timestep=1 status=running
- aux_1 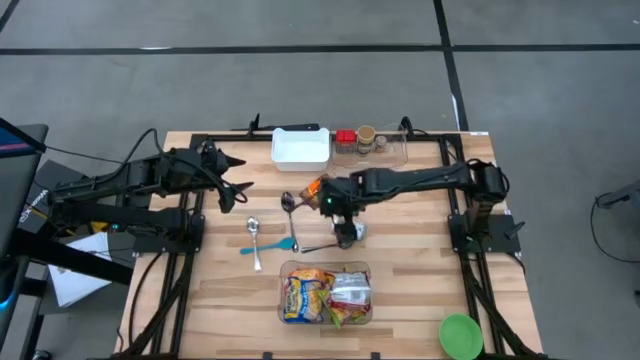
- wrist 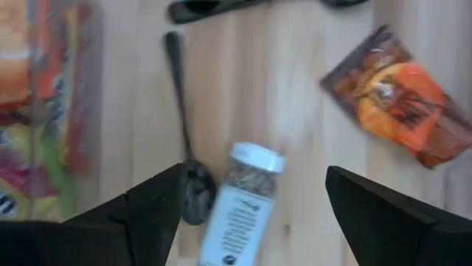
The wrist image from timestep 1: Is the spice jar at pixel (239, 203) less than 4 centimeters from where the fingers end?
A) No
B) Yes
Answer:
A) No
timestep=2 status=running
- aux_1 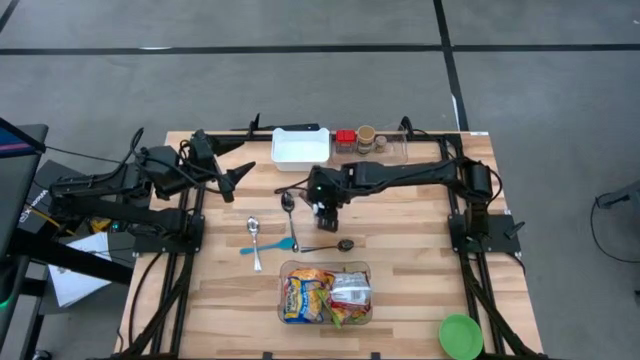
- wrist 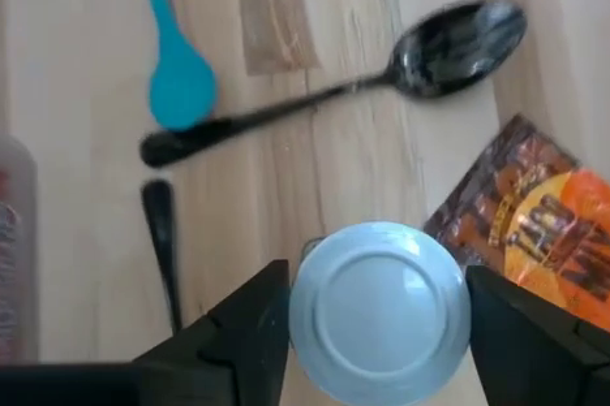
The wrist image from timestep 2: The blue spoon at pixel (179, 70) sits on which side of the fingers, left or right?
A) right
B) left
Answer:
B) left
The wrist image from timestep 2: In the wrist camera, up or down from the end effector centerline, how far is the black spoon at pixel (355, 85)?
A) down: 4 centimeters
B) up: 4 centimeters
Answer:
B) up: 4 centimeters
